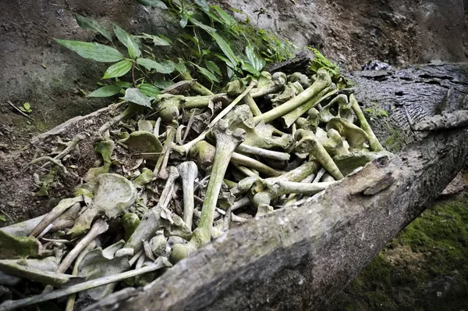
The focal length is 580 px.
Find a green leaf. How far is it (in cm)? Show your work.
Position in the image: (93, 51)
Edge pixels: (54, 39), (122, 58)
Apparent size = √((122 - 54)² + (58 - 39)²) = 71 px
True size ≈ 20.8 cm
Distance from the camera = focal length · true size / apparent size = 580 · 20.8 / 71 = 169.9 cm
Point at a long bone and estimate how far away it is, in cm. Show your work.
Position in the image: (212, 190)
Edge pixels: (175, 262), (228, 124)
Apparent size = √((228 - 175)² + (262 - 124)²) = 148 px
True size ≈ 39.2 cm
Distance from the camera = focal length · true size / apparent size = 580 · 39.2 / 148 = 153.6 cm
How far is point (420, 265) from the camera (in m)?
2.113
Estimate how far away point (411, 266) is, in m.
2.106
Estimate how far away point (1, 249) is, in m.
1.258
